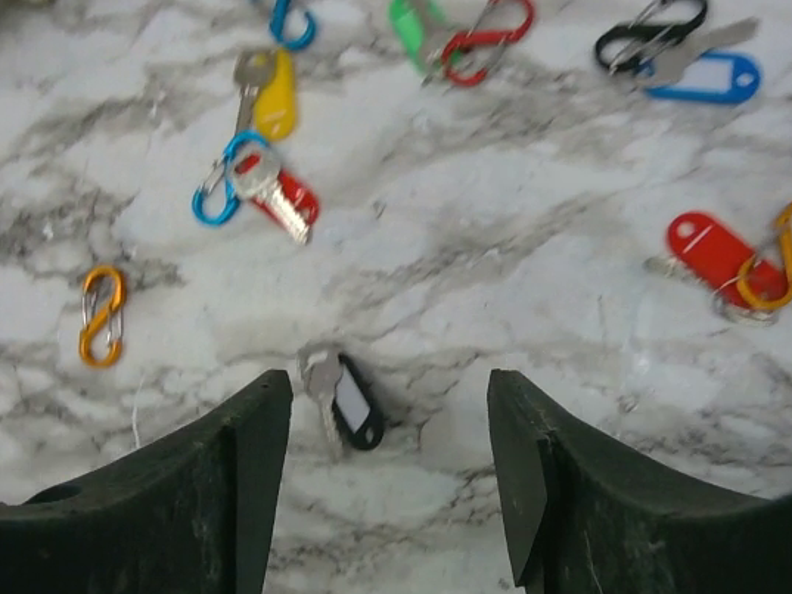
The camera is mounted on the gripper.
Q1. Should I advise someone starting from the orange clip at [96, 317] to search to the right in the image for the red clip at [463, 42]?
A1. yes

Q2. Would the black clip at [646, 40] be cut away before the middle if you cropped the photo bit by bit from its right side?
A2. yes

Q3. Which side of the frame, right or left, would you cut away to lose the black clip at [646, 40] while keeping the red clip at [463, 42]?
A3. right

Q4. Is the orange clip at [96, 317] in the direction the gripper goes when it moves left in the camera image?
A4. yes

